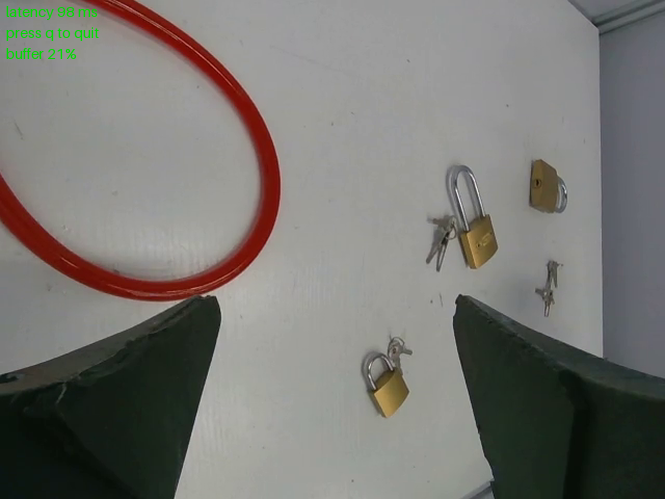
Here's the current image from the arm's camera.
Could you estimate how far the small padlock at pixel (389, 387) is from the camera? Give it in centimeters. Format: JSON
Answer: {"value_cm": 37.6}
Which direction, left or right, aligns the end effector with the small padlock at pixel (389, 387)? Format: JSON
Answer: {"value": "right"}
